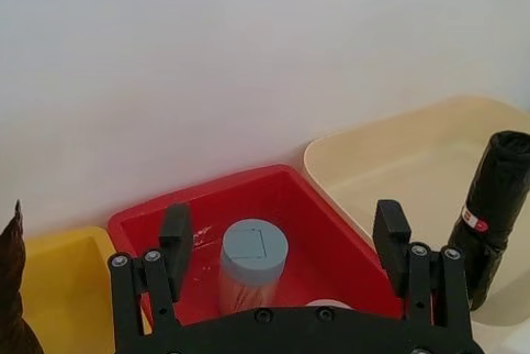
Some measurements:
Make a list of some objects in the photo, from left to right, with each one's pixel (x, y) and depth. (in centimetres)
clear bottle: [254, 253]; 31.9 cm
red plastic tray: [326, 258]; 39.3 cm

